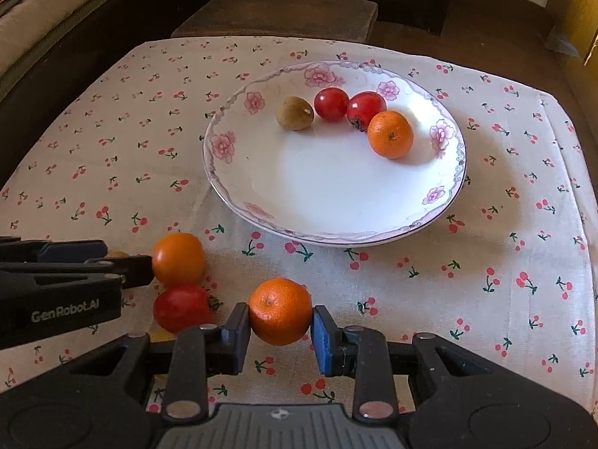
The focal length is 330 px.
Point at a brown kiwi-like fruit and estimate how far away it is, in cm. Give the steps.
Pixel: (295, 113)
Edges: (280, 108), (312, 122)
Span in the image = √((312 - 280)² + (122 - 108)²) = 35 px
Real span ≈ 2.7 cm
Depth = focal length · real span / span in the image = 330 · 2.7 / 35 = 25.5 cm
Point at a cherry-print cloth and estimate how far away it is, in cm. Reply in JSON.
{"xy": [496, 282], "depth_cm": 18.2}
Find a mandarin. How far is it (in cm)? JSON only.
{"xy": [390, 134], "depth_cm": 21.2}
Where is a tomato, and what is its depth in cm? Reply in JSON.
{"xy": [182, 307], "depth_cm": 17.5}
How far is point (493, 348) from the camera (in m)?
0.16
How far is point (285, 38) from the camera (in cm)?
34.8
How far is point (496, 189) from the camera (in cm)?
21.5
